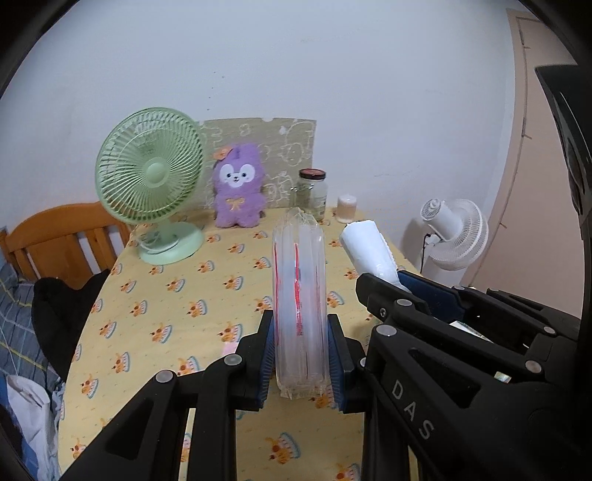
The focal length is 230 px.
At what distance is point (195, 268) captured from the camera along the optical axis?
1.432 ft

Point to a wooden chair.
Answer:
(63, 241)

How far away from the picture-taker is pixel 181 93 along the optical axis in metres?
0.422

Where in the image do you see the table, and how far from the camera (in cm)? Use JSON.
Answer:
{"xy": [178, 296], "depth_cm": 36.8}

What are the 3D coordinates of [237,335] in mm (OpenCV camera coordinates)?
(-91, 114, 317)

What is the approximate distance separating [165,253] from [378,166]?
2.230 feet

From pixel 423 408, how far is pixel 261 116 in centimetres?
65.3

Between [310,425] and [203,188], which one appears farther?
[203,188]

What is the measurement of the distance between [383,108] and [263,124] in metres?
0.382

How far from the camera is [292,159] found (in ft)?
2.027

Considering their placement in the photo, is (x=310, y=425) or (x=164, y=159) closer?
(x=310, y=425)

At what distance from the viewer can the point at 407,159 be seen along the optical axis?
68.8cm

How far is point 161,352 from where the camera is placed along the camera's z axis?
0.271 metres

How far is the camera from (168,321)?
319 millimetres

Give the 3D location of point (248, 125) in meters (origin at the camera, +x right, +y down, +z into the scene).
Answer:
(-0.136, -0.360, 0.530)

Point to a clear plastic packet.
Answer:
(299,296)

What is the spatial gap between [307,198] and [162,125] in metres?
0.397

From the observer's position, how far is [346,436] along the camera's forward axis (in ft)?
0.664

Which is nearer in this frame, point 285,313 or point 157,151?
point 285,313

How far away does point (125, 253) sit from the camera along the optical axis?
452 mm
